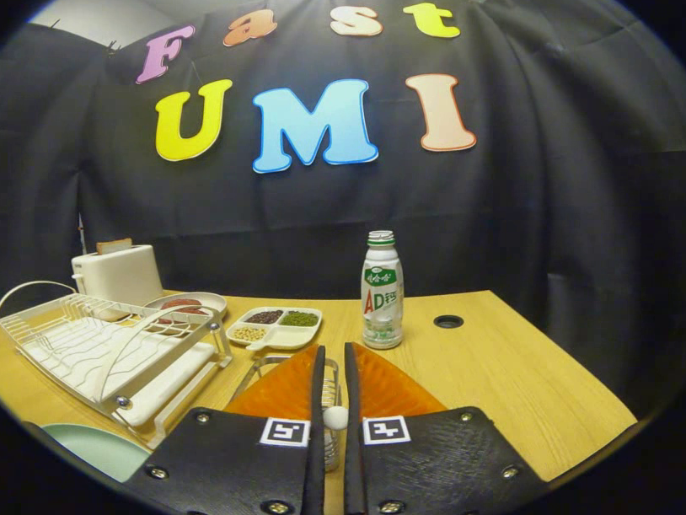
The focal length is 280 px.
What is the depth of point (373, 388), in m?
0.09
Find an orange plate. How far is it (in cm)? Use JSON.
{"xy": [392, 391], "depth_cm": 8.9}
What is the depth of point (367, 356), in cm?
12.3
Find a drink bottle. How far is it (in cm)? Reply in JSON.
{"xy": [382, 290], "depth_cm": 36.5}
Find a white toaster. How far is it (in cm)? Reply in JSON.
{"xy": [119, 273], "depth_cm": 44.7}
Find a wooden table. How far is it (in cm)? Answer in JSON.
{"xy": [517, 379], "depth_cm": 23.6}
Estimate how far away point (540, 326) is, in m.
0.60
